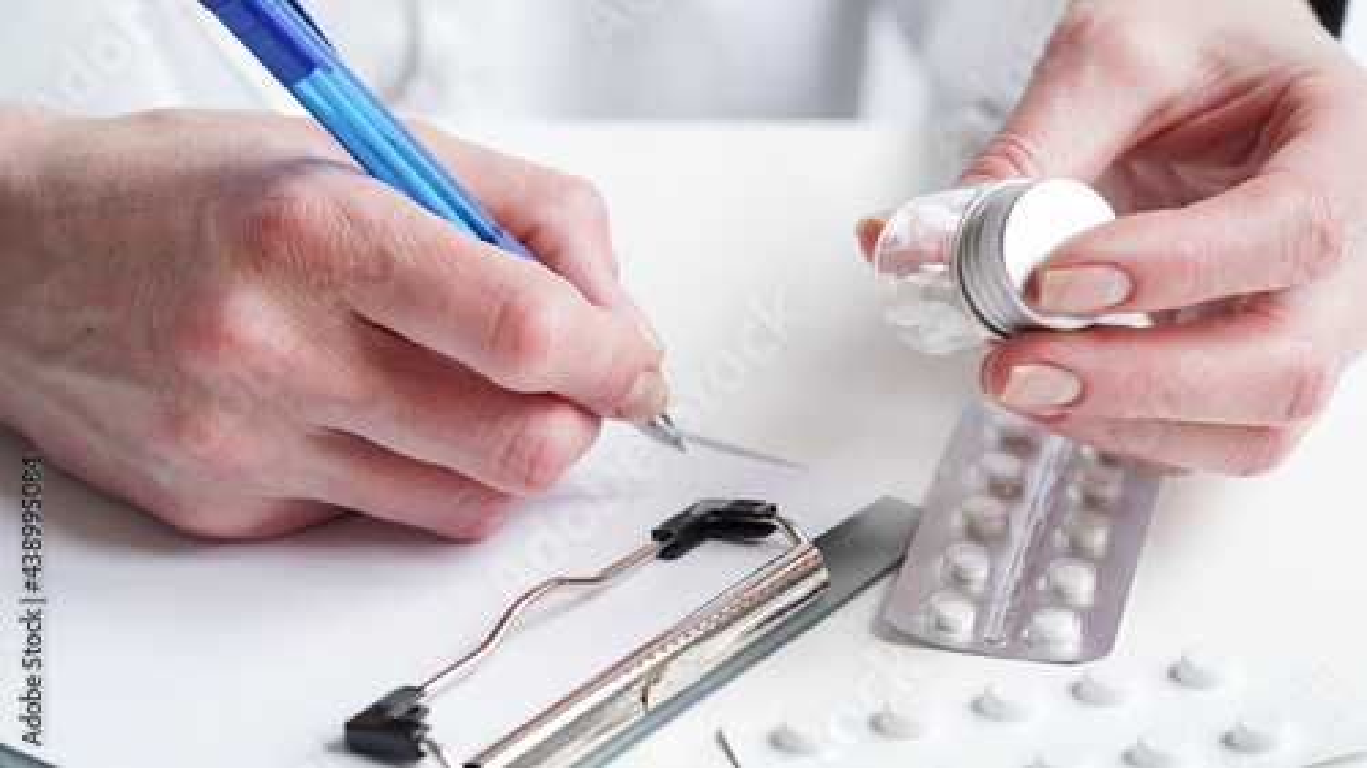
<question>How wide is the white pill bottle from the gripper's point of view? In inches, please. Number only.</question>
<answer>1.1</answer>
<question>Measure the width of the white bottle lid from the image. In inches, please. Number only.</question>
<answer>1.1</answer>
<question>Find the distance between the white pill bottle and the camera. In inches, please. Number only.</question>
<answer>15.0</answer>
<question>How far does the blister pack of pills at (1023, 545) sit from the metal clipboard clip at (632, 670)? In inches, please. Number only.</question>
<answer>3.8</answer>
